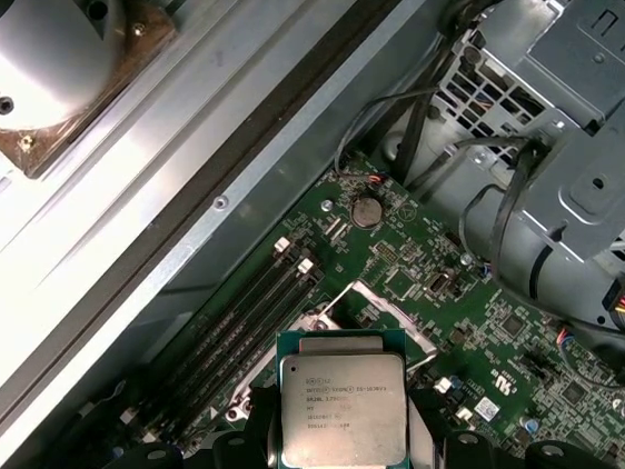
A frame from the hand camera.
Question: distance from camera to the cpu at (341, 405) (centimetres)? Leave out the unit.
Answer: 14.5

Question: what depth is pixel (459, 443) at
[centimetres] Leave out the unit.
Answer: 10.5

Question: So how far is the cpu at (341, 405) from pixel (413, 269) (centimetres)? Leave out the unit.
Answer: 16.6

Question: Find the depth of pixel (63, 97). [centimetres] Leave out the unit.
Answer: 30.4

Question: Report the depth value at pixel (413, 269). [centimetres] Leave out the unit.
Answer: 29.7

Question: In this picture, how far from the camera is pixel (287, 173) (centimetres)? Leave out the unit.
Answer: 23.4

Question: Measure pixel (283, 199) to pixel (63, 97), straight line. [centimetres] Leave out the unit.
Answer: 17.4

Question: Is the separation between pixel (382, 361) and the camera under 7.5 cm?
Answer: No

